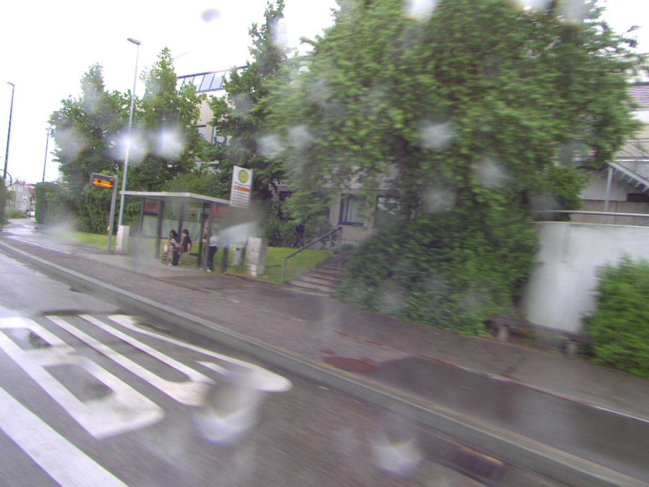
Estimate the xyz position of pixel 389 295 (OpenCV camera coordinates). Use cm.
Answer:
(160, 122, 971)

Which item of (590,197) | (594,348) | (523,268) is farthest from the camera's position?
(590,197)

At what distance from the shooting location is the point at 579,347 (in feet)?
25.2

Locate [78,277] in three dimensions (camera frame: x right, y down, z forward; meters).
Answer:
(-5.72, 0.78, 9.53)

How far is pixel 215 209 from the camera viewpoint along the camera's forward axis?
547 inches

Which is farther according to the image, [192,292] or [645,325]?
[192,292]

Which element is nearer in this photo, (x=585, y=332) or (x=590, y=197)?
(x=585, y=332)

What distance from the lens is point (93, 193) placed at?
29.3 meters

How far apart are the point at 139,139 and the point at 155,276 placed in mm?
18774

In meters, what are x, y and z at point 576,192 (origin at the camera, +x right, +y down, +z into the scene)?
(9.51, -1.86, 14.79)

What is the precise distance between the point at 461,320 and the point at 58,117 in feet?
112

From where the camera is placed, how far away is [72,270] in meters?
10.0

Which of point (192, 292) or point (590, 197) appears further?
point (590, 197)

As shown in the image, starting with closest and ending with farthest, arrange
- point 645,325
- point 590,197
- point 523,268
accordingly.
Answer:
1. point 645,325
2. point 523,268
3. point 590,197

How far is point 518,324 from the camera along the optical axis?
813 centimetres

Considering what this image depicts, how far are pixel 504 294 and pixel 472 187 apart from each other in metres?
2.42

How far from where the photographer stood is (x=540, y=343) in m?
8.05

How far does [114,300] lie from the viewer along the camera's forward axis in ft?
26.3

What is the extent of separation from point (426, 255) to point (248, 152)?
47.4ft

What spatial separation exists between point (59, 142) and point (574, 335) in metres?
34.6

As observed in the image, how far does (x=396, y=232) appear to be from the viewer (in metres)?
9.92

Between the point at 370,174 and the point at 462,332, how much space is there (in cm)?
385

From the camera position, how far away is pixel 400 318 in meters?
9.28
